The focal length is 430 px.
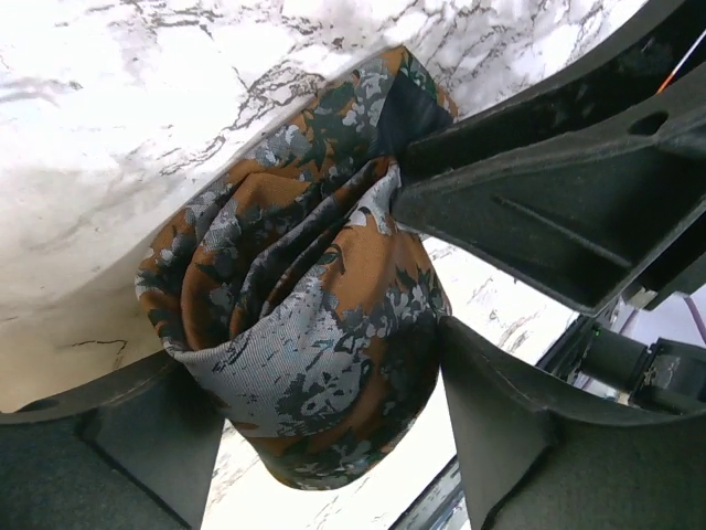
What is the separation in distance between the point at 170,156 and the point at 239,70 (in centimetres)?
3.2

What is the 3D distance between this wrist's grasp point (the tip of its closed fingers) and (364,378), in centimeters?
3.4

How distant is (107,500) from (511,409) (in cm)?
7.2

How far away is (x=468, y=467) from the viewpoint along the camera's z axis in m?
0.11

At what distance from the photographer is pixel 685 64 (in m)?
0.14

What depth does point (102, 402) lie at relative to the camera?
0.248 ft

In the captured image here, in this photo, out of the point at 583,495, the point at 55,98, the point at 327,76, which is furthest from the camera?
the point at 327,76

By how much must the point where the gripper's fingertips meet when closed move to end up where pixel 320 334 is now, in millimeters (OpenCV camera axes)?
(-2, -3, -43)

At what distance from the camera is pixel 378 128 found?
161 millimetres

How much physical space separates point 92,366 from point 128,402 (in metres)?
0.06

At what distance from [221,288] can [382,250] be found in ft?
0.15

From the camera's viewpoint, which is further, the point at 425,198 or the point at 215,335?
the point at 425,198

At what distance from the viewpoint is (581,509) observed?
2.37 inches

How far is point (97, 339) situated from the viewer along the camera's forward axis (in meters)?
0.12

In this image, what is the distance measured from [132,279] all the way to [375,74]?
0.11 m

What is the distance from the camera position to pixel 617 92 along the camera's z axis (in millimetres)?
150

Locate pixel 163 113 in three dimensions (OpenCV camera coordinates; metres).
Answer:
(-0.051, -0.042, 0.113)

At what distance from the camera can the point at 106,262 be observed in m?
0.12

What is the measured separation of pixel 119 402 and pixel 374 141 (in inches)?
4.75

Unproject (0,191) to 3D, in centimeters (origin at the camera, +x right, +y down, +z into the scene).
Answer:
(-7.9, -1.8, 9.5)

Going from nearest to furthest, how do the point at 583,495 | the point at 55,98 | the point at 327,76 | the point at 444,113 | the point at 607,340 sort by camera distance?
the point at 583,495 < the point at 55,98 < the point at 327,76 < the point at 444,113 < the point at 607,340

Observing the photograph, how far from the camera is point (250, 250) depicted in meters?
0.13

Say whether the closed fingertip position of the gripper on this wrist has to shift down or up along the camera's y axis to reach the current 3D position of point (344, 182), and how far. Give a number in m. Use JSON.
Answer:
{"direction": "up", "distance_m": 0.050}

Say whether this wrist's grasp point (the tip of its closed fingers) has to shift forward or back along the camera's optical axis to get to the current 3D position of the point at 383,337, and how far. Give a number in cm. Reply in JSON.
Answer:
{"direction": "back", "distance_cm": 2.9}

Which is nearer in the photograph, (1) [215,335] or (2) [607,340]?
(1) [215,335]

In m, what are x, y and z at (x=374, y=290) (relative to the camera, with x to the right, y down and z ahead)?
(0.005, 0.006, 0.118)

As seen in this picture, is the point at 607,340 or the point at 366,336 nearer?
the point at 366,336
